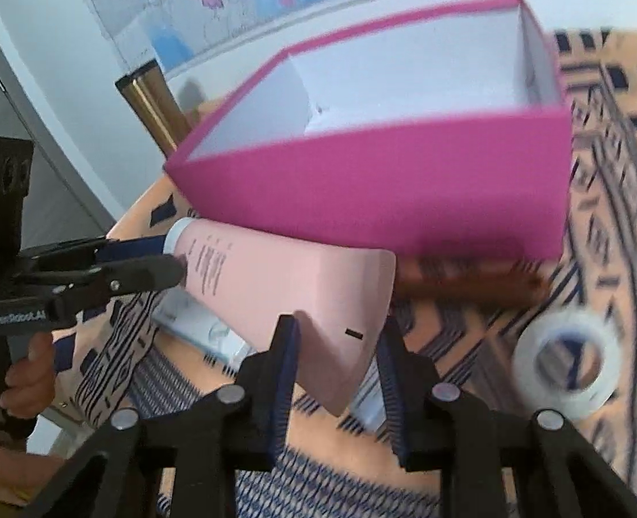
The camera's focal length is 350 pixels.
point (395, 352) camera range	9.4 cm
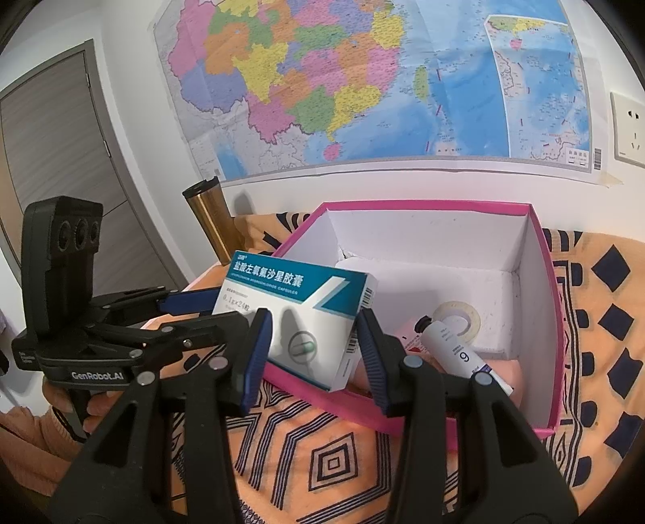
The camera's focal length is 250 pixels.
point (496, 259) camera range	26.0 cm
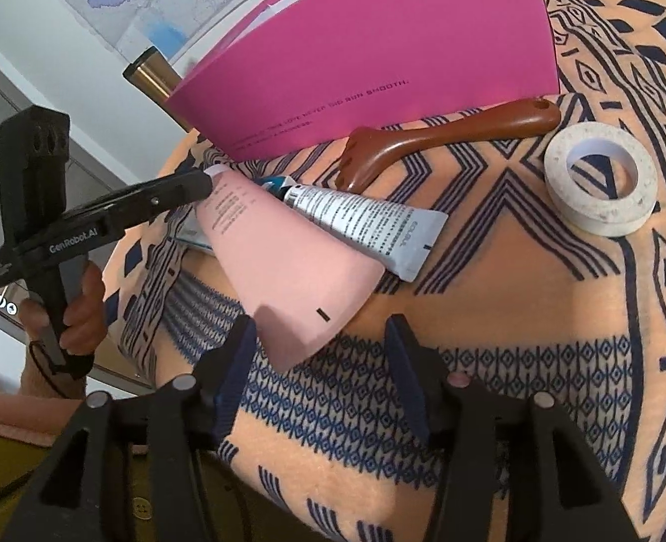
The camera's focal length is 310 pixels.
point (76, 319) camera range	16.7 cm
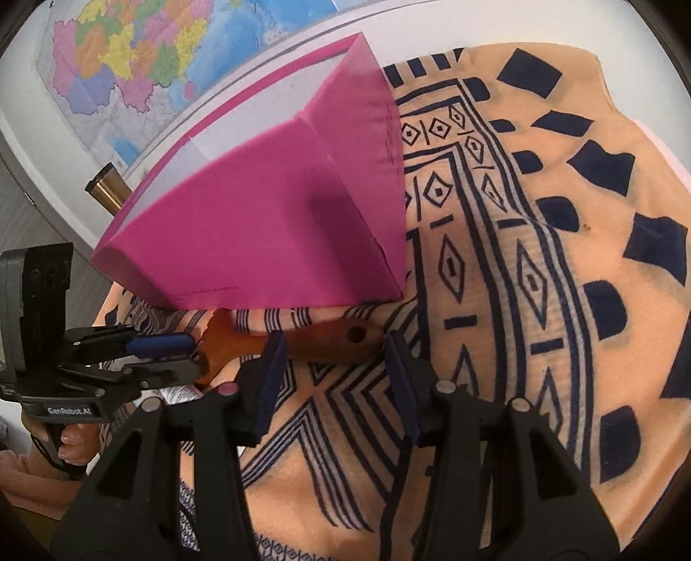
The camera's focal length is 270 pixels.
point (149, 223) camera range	11.4 cm
